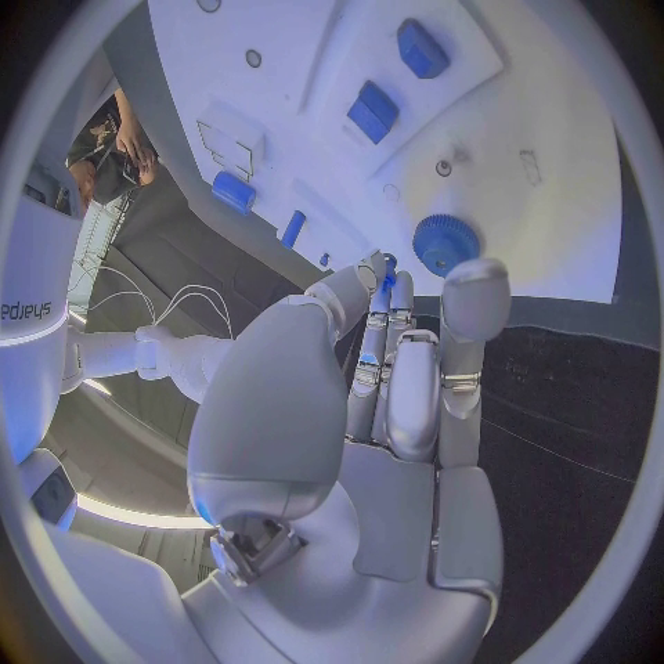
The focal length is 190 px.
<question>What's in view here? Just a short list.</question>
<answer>Robot hand, blue parts, white work surface, cables, a person's hands</answer>
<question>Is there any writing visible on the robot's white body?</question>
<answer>Yes, it's branded, appearing upside down.</answer>
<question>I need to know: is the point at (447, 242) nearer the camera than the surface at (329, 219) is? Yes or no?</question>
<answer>Yes.</answer>
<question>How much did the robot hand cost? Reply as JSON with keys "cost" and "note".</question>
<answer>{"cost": null, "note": "can't tell the cost from a photo"}</answer>
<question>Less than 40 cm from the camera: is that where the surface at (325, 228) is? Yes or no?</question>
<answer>Yes.</answer>
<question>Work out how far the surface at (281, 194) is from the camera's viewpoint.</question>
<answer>~20.8 cm.</answer>
